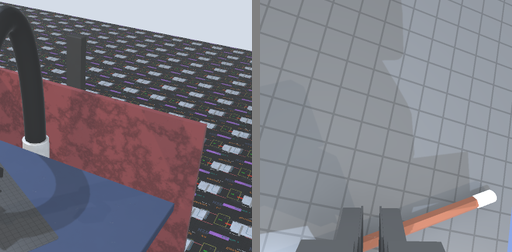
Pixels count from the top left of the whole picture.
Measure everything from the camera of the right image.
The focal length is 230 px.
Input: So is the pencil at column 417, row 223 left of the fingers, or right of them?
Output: right
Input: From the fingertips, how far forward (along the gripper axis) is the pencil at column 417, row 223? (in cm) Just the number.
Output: 1.3
